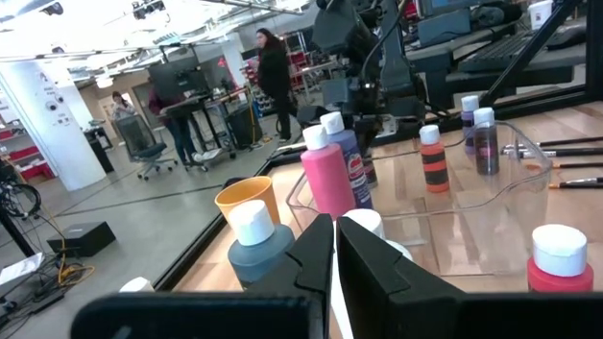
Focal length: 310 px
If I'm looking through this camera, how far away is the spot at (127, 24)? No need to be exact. 424 centimeters, roughly.
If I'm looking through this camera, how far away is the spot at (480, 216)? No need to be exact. 32 centimeters, roughly.
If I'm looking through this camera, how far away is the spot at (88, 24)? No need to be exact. 407 centimeters, roughly.
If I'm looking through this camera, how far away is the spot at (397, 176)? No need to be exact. 54 centimeters, roughly.
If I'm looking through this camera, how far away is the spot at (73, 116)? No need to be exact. 396 centimeters, roughly.
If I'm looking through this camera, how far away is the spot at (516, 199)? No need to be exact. 29 centimeters, roughly.
